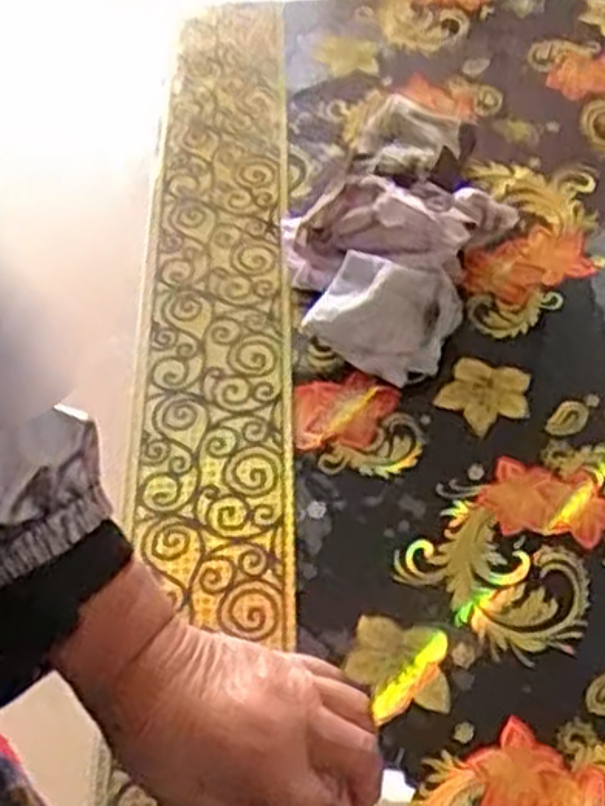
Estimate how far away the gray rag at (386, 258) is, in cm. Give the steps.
Edges: (456, 121), (330, 350)
True span ≈ 17.7 cm
Span in pixels = √((456 − 330)² + (350 − 121)²) = 261 px
Focal length ≈ 1040 px
Distance = focal length × true span ÷ span in pixels = 1040 × 17.7 ÷ 261 = 70.5 cm
